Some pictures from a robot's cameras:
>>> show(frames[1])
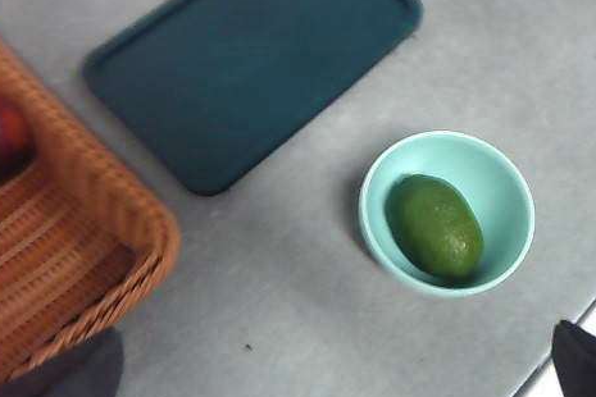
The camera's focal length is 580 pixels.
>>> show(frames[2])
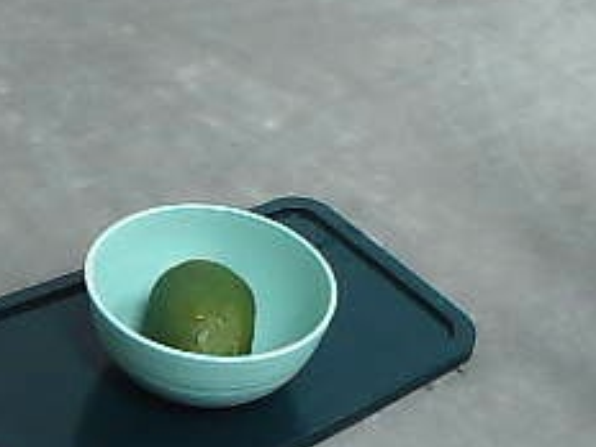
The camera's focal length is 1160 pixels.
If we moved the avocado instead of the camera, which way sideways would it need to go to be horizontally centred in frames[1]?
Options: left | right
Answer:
left
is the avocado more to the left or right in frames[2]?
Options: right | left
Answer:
left
